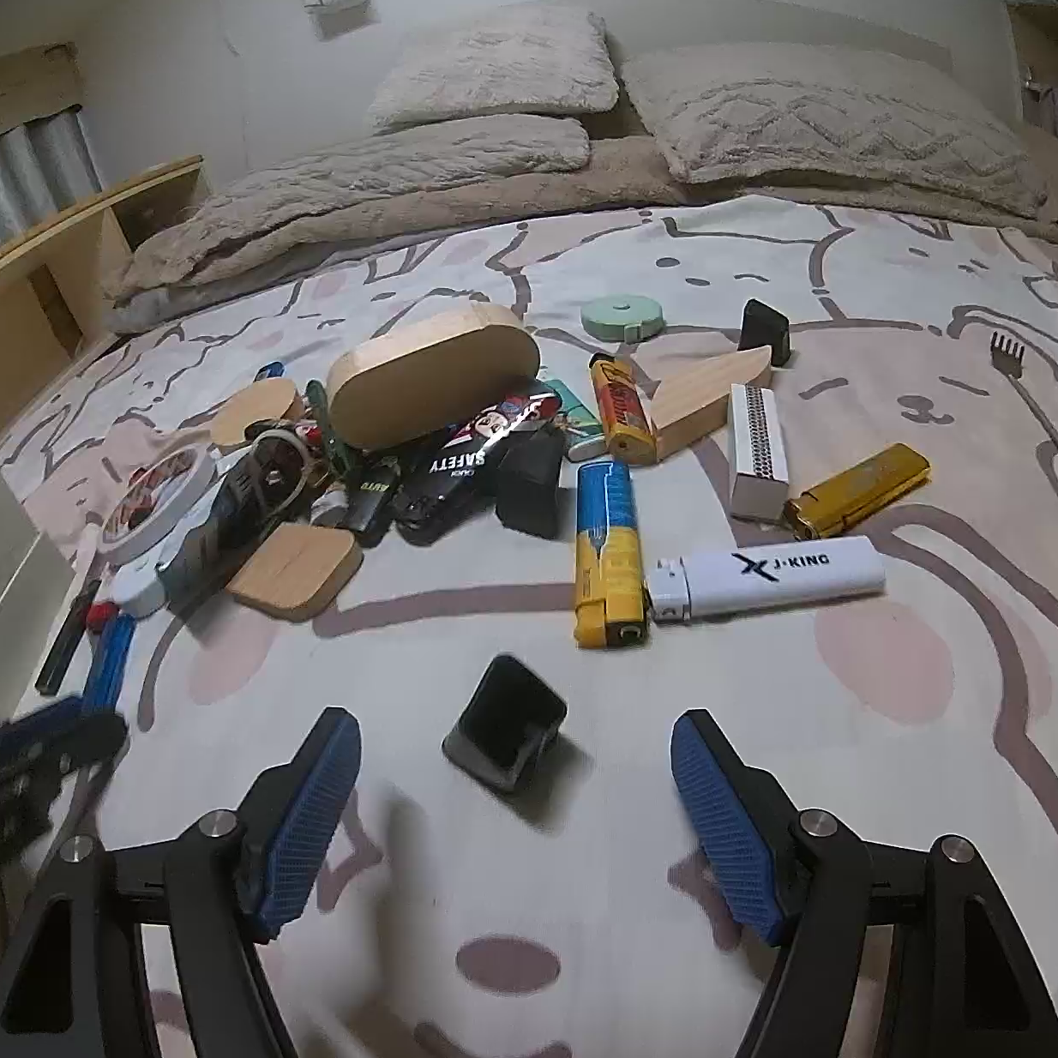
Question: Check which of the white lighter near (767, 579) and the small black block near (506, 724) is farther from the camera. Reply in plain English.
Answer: That would be the white lighter.

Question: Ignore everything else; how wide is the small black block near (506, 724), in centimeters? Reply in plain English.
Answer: Roughly 2.2cm.

